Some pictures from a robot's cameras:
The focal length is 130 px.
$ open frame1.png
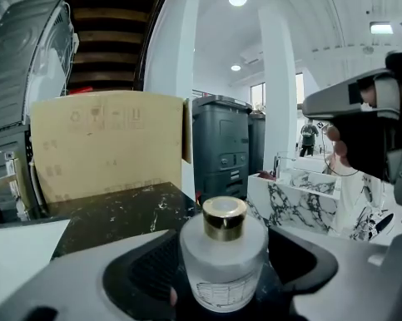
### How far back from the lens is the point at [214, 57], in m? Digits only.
4.86

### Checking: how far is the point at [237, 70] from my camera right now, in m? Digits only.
5.74

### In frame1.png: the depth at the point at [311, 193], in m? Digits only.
0.37

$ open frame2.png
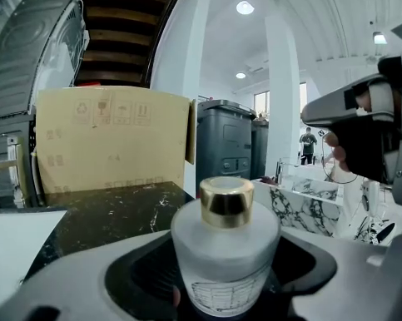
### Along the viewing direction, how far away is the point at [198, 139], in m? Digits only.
0.94

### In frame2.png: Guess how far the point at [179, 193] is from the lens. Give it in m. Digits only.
0.32

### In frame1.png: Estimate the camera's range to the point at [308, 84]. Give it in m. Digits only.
3.68

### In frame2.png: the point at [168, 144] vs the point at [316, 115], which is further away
point at [168, 144]

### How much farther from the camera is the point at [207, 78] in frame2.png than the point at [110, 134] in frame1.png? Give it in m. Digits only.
5.36

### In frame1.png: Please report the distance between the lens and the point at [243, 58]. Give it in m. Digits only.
4.76

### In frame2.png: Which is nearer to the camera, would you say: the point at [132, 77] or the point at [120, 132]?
point at [120, 132]

